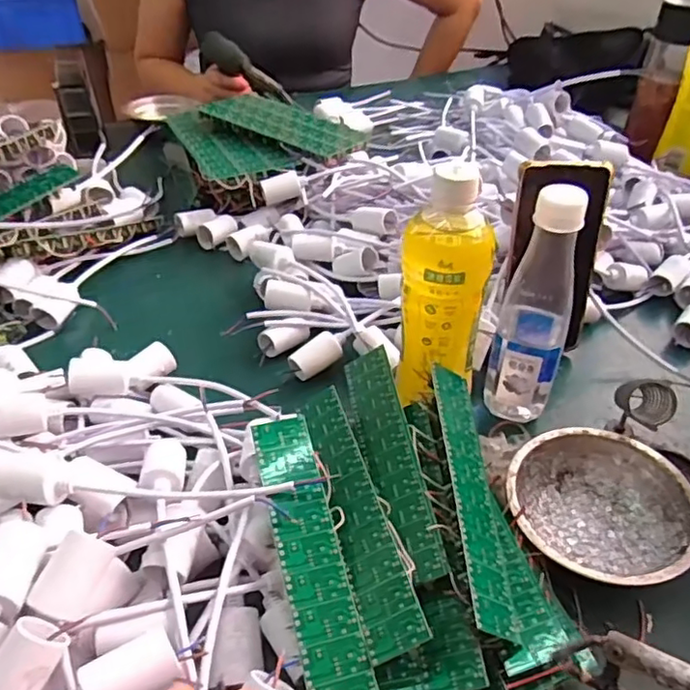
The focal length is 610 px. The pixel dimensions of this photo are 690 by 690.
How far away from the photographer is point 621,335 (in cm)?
56.3

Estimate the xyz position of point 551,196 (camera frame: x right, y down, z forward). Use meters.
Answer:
(0.139, -0.098, 0.415)

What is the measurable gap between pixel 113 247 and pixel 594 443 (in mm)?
558

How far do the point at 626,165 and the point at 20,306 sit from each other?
2.308ft

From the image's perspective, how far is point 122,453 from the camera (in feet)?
1.475

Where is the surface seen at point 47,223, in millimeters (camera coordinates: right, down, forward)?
(-311, -124, 671)

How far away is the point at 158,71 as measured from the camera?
126.4 centimetres

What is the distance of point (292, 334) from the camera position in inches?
22.66

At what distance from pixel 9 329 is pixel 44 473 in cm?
28.1

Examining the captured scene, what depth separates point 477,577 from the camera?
1.067ft

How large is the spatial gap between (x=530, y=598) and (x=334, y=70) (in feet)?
3.900

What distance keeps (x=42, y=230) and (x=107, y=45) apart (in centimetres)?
216.2

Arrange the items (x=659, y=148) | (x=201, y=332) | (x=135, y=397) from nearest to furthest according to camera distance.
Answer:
(x=135, y=397)
(x=201, y=332)
(x=659, y=148)

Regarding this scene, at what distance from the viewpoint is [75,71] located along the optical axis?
86.7cm

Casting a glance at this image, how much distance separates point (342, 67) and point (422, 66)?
171 mm

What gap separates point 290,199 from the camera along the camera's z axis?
759 millimetres

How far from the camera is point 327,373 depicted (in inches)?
21.71

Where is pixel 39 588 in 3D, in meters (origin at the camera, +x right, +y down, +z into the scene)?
(-0.159, 0.127, 0.310)

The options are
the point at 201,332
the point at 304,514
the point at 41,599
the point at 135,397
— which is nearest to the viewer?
the point at 41,599

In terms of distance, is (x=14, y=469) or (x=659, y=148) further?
(x=659, y=148)

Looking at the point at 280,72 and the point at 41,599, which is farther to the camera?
the point at 280,72

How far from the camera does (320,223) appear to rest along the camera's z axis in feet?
2.397

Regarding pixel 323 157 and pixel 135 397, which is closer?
pixel 135 397
